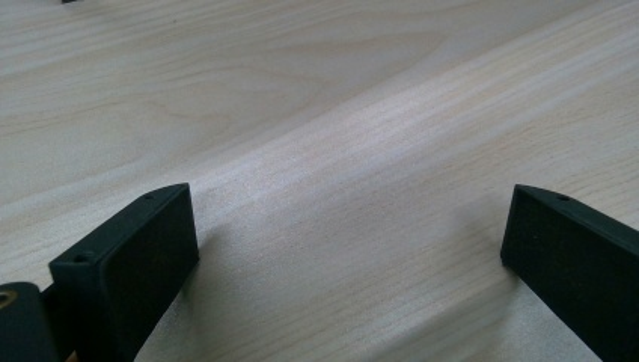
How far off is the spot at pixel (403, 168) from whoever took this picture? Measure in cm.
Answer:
Approximately 15.6 cm.
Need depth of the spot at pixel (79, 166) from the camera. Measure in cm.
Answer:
Close to 15.7 cm.
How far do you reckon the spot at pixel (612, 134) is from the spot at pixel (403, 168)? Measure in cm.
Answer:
approx 11.3 cm
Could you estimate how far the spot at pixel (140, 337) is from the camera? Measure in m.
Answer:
Looks like 0.075 m.
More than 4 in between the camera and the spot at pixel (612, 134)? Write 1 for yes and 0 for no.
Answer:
1
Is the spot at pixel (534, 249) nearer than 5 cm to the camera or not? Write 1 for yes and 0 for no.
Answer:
0
